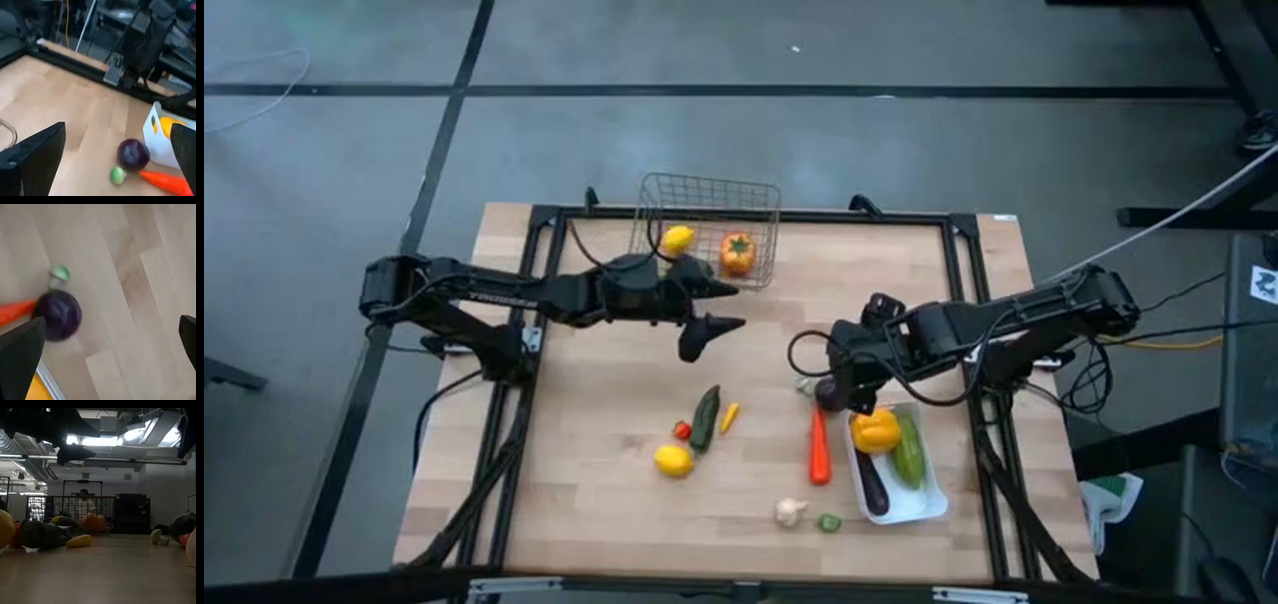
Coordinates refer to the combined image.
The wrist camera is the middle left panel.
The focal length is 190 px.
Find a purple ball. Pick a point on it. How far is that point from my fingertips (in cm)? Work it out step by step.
Where the fingertips would meet: at (111, 327), depth ≈ 10.9 cm
Purple ball: at (58, 313), depth ≈ 23.2 cm
Forward = object depth − fingertip depth = 23.2 − 10.9 = 12.3 cm
Right of the fingertips ≈ -5.2 cm
Down from the fingertips ≈ 0.4 cm
Total distance = √(forward² + right² + down²) = √(12.3² + (-5.2)² + 0.4²) = 13.4 cm
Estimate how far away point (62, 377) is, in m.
0.280
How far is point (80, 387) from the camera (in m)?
0.285
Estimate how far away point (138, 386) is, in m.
0.306
